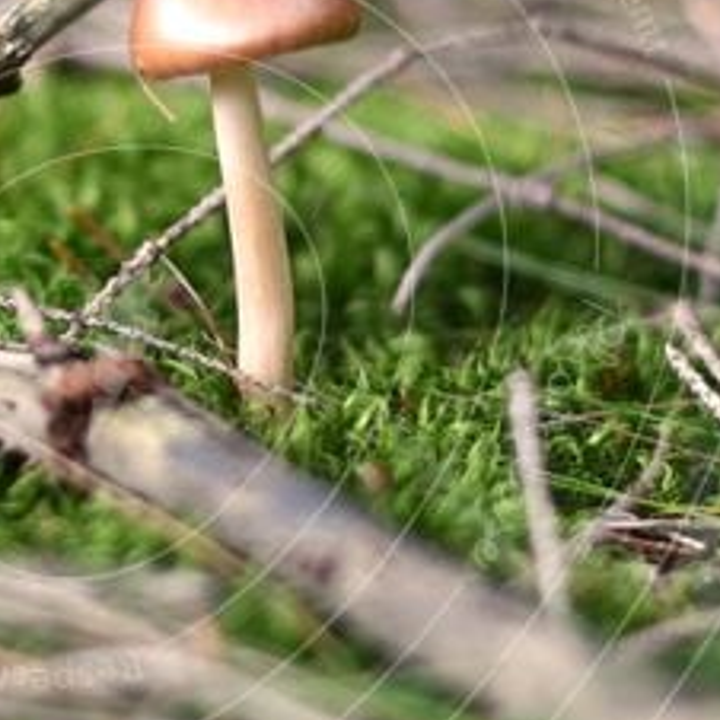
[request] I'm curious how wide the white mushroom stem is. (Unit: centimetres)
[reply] 0.7
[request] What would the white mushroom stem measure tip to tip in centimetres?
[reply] 4.0
